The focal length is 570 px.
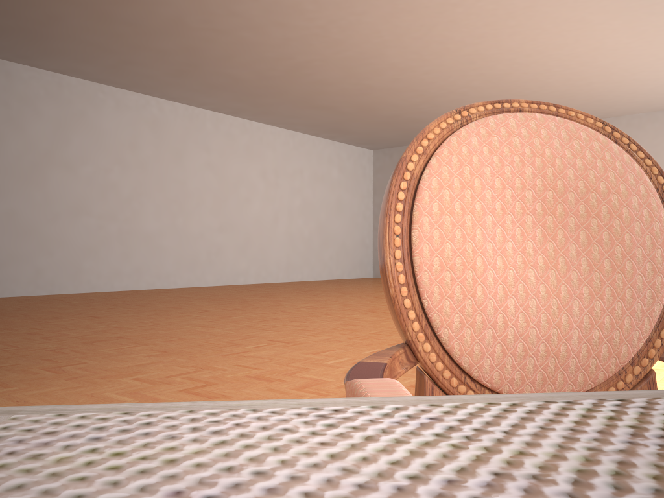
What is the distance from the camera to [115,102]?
37.0 feet

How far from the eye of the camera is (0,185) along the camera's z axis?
31.7 feet

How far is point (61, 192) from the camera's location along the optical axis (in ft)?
34.3

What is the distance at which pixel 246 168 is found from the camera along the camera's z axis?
1396 centimetres

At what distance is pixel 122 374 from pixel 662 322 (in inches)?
130

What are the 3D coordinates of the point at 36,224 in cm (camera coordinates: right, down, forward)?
(-520, -55, 1011)

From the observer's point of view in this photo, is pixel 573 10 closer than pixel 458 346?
No

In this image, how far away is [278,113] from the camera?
1338cm

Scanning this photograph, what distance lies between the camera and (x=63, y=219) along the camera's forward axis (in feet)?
34.4

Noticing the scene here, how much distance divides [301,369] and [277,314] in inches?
131

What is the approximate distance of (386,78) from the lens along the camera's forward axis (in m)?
10.7

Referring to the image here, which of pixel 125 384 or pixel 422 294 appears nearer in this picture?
pixel 422 294

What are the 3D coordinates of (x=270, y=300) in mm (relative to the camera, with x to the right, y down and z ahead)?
(-976, 702, 9062)

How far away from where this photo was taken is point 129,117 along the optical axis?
11.5 m

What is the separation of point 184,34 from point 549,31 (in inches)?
212

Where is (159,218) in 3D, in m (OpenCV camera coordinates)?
(-3.61, -0.78, 12.06)

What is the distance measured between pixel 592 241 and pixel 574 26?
28.9 ft

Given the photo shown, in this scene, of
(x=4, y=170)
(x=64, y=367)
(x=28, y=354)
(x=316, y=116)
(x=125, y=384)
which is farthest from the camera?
(x=316, y=116)

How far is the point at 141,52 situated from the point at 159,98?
2.75 metres

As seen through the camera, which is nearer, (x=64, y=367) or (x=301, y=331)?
(x=64, y=367)

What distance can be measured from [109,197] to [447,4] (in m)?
7.21

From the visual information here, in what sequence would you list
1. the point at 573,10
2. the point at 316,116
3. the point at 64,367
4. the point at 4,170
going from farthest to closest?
the point at 316,116 → the point at 4,170 → the point at 573,10 → the point at 64,367

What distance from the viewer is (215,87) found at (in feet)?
36.9
